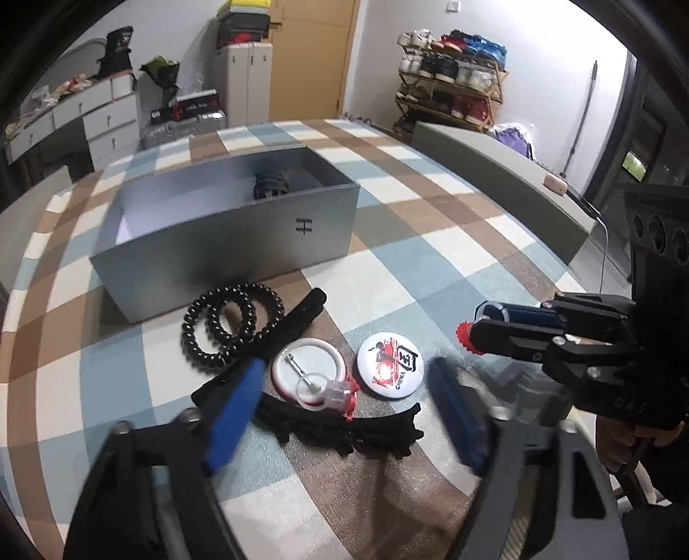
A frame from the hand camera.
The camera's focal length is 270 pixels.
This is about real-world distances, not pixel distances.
**What's the as-the-crow-flies distance from the spot at 448,213 to the spot at 425,494?**
29.2 cm

**Which is further into the scene, the spot at 229,106 or the spot at 299,376?**
the spot at 229,106

**distance camera the spot at 425,494**
10.4 cm

**distance camera the spot at 502,148**
52.2 cm

**Let me check the distance from the spot at 229,106 to the spot at 502,148.**
144.1 cm

